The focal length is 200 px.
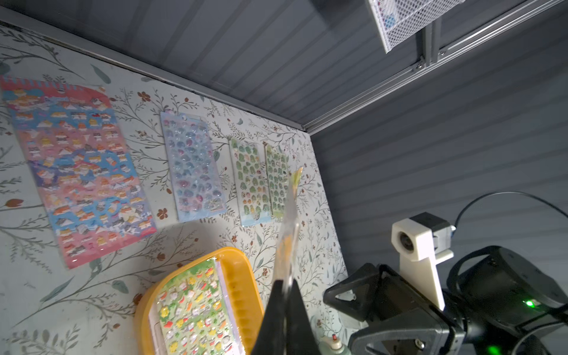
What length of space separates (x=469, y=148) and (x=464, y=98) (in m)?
0.139

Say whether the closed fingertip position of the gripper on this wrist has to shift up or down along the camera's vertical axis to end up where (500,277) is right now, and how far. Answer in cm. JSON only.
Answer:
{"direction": "down", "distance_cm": 4.2}

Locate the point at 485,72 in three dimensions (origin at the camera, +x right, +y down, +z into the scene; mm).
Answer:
(561, -272, 551)

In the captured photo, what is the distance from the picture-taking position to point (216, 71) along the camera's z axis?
17.88 inches

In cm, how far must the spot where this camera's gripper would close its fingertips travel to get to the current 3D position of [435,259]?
17.6

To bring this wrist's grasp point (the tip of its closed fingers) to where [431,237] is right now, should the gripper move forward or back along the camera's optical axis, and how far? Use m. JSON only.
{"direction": "forward", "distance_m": 0.091}

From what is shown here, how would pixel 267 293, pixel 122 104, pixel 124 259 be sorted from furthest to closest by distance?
pixel 267 293
pixel 122 104
pixel 124 259

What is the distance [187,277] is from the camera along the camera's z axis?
0.293 m

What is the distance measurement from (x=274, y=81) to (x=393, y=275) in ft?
1.603

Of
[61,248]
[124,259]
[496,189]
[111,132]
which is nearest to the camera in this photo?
[61,248]

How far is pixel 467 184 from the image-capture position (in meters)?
0.575

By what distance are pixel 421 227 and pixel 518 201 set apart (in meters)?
0.578

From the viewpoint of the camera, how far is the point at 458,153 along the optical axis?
0.586 meters

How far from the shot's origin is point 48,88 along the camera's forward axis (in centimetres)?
25.2

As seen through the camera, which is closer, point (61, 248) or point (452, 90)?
point (61, 248)

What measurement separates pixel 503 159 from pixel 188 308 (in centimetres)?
79.9

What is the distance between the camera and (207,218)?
0.372m

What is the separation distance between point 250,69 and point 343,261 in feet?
2.206

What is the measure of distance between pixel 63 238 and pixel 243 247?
10.37 inches

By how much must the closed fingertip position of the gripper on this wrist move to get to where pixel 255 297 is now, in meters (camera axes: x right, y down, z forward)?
(-0.047, 0.136, 0.235)

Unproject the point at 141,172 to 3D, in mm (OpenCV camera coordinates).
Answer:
(-221, -7, 308)

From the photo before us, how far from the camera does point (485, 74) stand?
21.75 inches

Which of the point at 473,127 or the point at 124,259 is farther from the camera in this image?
the point at 473,127

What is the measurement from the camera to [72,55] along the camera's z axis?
0.920ft

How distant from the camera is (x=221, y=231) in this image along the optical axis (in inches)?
15.26

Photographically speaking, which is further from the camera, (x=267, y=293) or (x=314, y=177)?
(x=314, y=177)

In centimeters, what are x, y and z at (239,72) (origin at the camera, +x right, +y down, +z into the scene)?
(-10.5, -23.4, 47.6)
